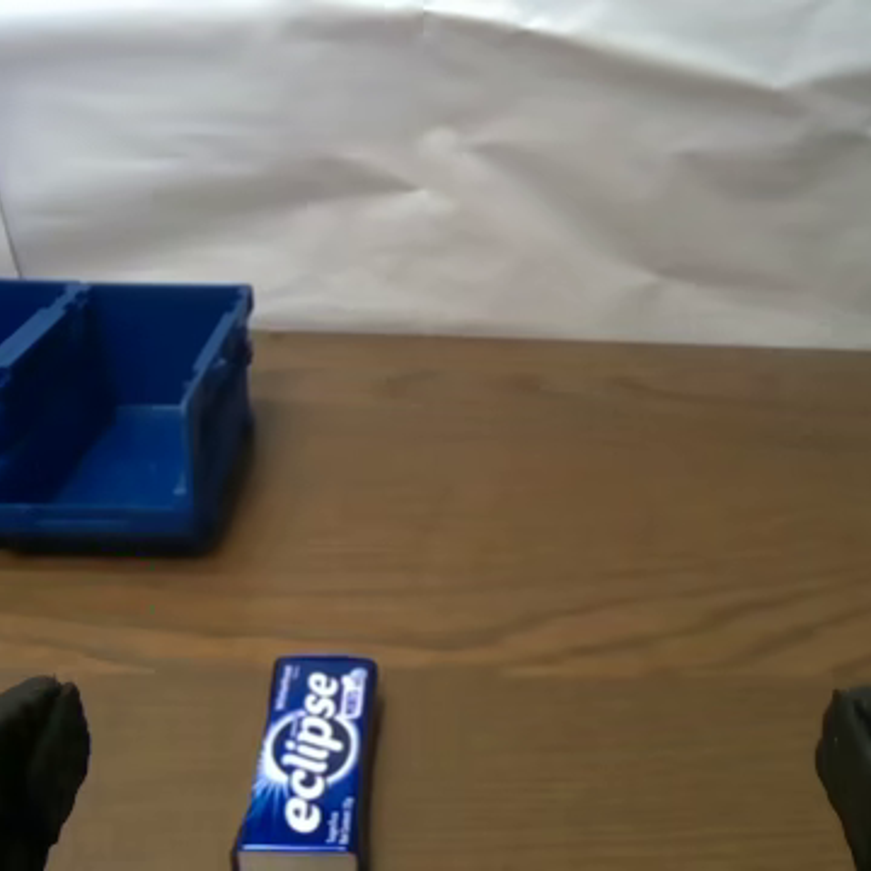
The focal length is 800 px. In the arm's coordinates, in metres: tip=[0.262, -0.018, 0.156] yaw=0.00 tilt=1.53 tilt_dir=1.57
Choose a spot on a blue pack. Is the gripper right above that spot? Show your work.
Blue pack: pixel (306, 818)
Where the gripper would land: below the picture
Offset right in the picture ≈ -0.041 m
Offset up in the picture ≈ 0.075 m
Picture right, in the arm's axes = (cos(yaw), sin(yaw)) = (cos(0.00), sin(0.00)) = (1.000, 0.000)
Picture up, in the arm's axes = (-sin(yaw), cos(yaw)) = (0.000, 1.000)
Move = offset right × picture right + offset up × picture up = -0.041 × (1.000, 0.000) + 0.075 × (0.000, 1.000) = (-0.041, 0.075) m
Target = tip + move = (0.262, -0.018) + (-0.041, 0.075) = (0.221, 0.057) m
Distance to move = √((-0.041)² + 0.075²) = 0.085 m
Lined up (within 0.02 m)? 0.085 ≥ 0.02, so no
